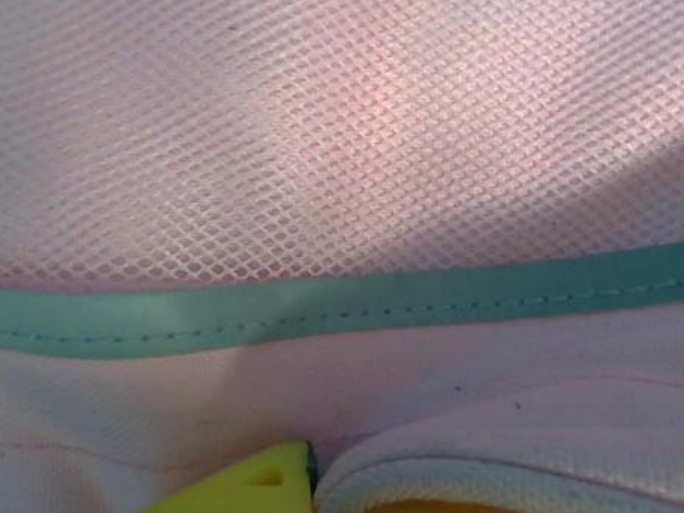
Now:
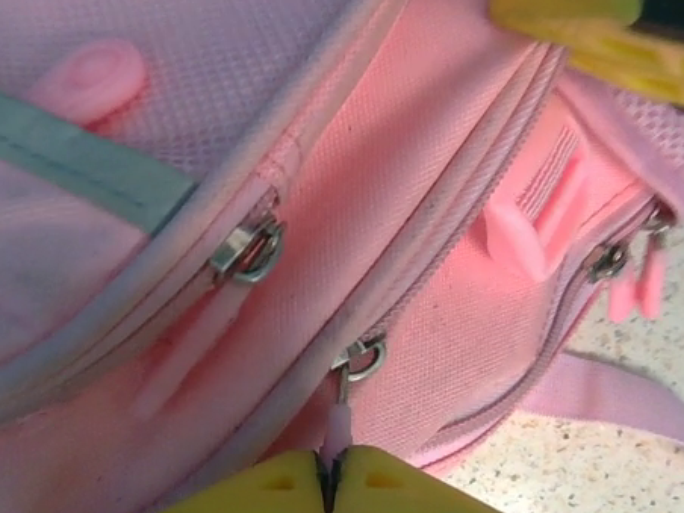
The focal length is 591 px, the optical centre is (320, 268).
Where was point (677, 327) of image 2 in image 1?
out of view
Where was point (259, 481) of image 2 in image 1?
on the gripper
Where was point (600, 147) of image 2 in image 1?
out of view
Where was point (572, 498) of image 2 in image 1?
out of view
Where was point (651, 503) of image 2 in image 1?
out of view
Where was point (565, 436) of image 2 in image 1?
out of view
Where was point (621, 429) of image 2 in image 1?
out of view
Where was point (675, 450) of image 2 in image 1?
out of view
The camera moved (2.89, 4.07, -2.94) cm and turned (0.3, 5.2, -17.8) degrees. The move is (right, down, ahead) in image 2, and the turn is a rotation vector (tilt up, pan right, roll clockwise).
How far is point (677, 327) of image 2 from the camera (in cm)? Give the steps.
In image 1: out of view, so can't triangulate
Depth by eye ≈ 22.9 cm
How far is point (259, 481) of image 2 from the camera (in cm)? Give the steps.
In image 1: it moves with the camera, so can't triangulate
Depth by eye ≈ 7.9 cm
